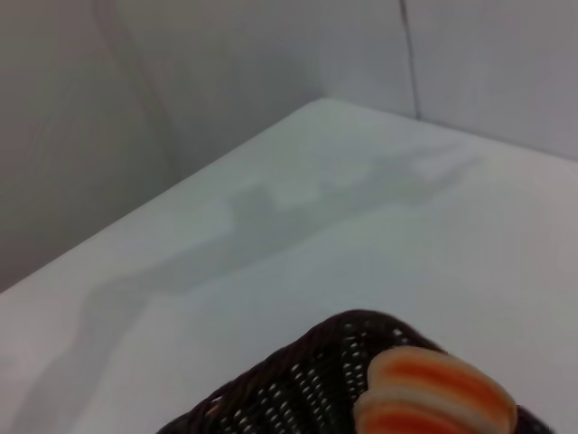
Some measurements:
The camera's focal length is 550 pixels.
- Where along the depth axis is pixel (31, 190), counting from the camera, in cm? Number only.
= 74.3
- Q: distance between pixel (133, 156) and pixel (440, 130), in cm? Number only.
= 45.4
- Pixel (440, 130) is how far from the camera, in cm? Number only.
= 60.5
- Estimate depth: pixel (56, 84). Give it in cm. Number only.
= 70.6
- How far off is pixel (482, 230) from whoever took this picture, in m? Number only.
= 0.466
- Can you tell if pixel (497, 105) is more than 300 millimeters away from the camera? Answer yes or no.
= Yes.
